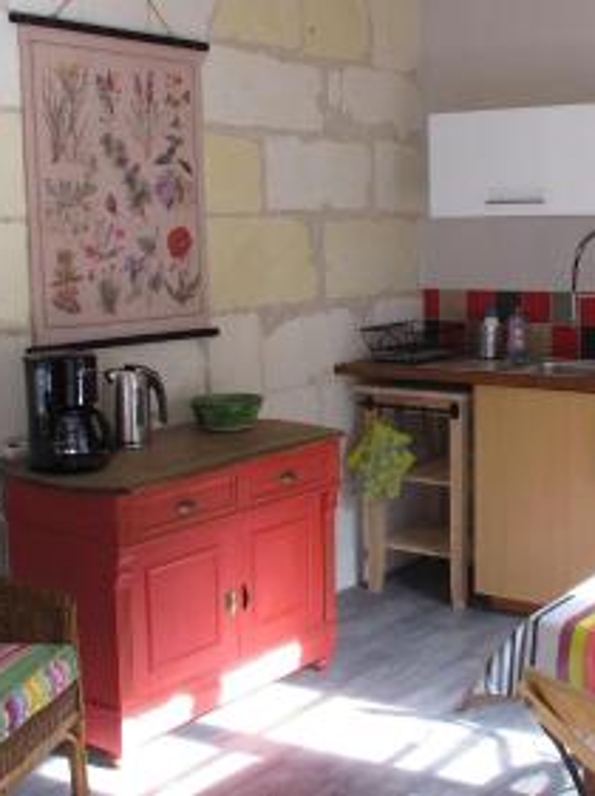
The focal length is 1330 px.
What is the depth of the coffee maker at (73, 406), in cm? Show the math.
Opposite edges: (66, 350), (66, 474)
True span ≈ 33.5 cm
Apparent span = 474 - 350 = 124 px
Depth = focal length · true span / apparent span = 1330 · 33.5 / 124 = 359.3 cm
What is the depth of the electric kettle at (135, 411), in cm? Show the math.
Opposite edges: (126, 363), (141, 447)
True span ≈ 24.8 cm
Apparent span = √((141 - 126)² + (447 - 363)²) = 85 px
Depth = focal length · true span / apparent span = 1330 · 24.8 / 85 = 388.0 cm
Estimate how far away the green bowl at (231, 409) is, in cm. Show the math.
Opposite edges: (190, 405), (262, 405)
True span ≈ 22.8 cm
Apparent span = 262 - 190 = 72 px
Depth = focal length · true span / apparent span = 1330 · 22.8 / 72 = 421.2 cm
